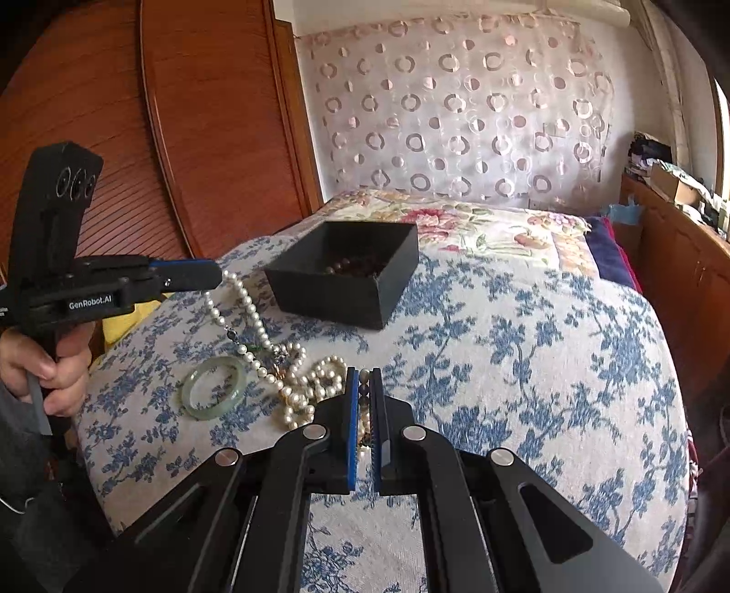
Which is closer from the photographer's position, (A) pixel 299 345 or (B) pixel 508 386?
(B) pixel 508 386

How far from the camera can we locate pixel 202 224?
2.968 ft

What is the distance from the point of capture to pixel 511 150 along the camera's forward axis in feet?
5.037

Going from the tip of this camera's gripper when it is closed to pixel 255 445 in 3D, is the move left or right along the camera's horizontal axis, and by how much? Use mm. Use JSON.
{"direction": "left", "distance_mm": 82}

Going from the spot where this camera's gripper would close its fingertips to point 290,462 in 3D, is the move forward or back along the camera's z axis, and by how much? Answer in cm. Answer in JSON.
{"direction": "back", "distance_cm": 6.5}

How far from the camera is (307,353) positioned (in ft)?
0.829

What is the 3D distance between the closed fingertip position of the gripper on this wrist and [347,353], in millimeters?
117

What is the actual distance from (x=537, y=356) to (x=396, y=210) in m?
1.224

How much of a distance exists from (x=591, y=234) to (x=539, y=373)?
1.176 metres

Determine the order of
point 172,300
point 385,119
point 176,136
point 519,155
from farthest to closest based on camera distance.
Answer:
point 385,119 → point 519,155 → point 176,136 → point 172,300

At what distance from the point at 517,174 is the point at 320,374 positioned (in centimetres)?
205.6

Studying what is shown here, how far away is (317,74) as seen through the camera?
1.680 metres

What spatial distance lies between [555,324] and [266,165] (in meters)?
1.298

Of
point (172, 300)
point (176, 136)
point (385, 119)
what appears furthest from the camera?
point (385, 119)

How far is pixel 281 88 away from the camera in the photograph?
1.036 metres

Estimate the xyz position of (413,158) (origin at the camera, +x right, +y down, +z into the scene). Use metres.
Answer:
(0.378, -1.129, 1.893)

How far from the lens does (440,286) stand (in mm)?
302

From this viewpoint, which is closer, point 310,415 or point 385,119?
point 310,415

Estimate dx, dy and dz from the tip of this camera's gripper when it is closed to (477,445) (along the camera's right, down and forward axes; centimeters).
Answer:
(7.4, 5.4, 2.9)

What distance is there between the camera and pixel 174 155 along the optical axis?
0.707 metres

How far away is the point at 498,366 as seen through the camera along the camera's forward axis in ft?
0.676

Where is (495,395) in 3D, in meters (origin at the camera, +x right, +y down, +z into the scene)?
(0.098, 0.065, 0.185)

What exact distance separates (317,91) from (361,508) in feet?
8.344

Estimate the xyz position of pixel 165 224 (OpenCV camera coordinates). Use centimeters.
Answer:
(-70.2, -29.5, 78.7)

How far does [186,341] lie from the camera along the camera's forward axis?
0.292 metres

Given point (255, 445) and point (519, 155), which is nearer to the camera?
point (255, 445)

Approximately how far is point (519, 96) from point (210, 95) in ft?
5.943
